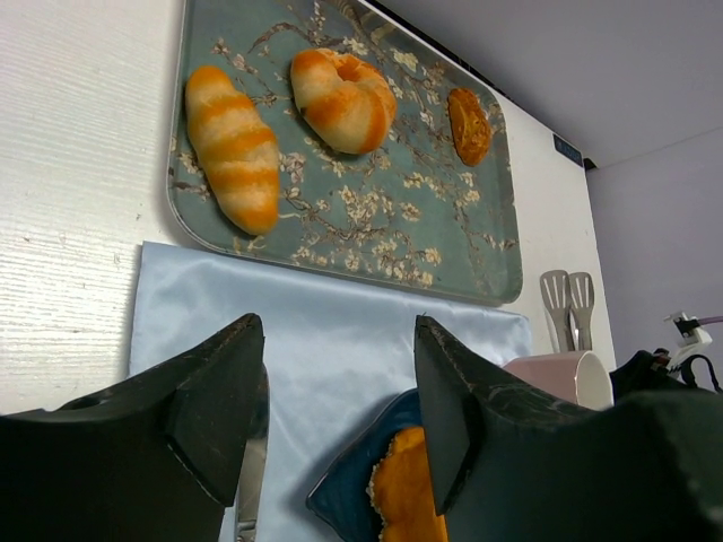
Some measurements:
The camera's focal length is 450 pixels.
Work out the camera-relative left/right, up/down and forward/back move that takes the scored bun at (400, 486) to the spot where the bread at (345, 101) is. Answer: Left: 1.7 inches, up: 12.3 inches and forward: 1.8 inches.
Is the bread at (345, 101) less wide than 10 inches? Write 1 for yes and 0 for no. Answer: 1
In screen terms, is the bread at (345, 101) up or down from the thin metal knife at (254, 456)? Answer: Up.
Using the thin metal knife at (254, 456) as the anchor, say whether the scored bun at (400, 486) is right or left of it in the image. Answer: Right.
